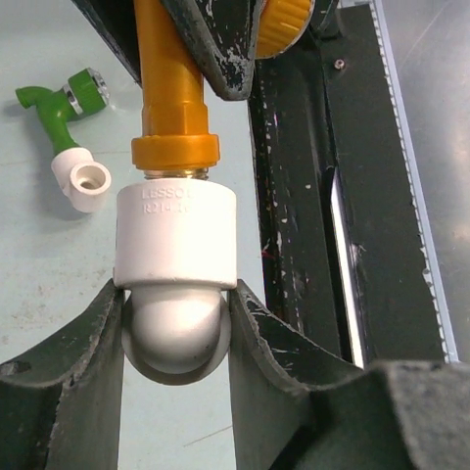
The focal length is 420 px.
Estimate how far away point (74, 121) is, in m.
0.418
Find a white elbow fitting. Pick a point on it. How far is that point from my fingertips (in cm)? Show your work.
Where the fingertips would meet: pixel (180, 286), depth ≈ 14.9 cm
White elbow fitting: pixel (176, 211), depth ≈ 11.5 cm
Forward = object depth - fingertip depth = 11.5 - 14.9 = -3.4 cm
Right of the fingertips ≈ 0.0 cm
Down from the fingertips ≈ -2.4 cm
Straight-line distance = √(forward² + right² + down²) = √((-3.4)² + 0.0² + (-2.4)²) = 4.2 cm
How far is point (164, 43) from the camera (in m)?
0.118
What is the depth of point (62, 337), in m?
0.093
